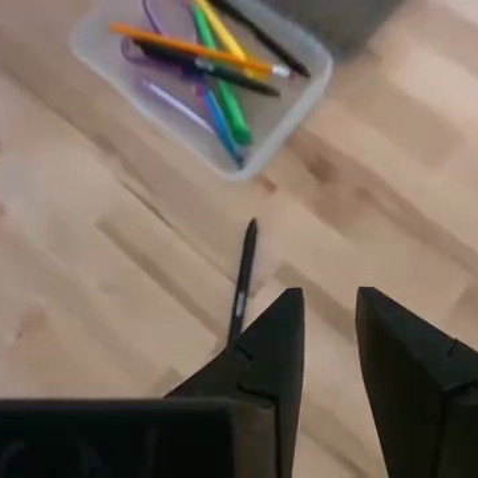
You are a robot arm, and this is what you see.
the black pen at pixel (x=157, y=52) forward offset from fingertips along the gripper's axis ... 13.2 inches.
range to the dark pen at pixel (x=302, y=67) from gripper tips ... 12.8 inches.
lateral and vertical gripper move to the black pen at pixel (x=157, y=52) ... Left 5.6 inches; up 3.0 inches.
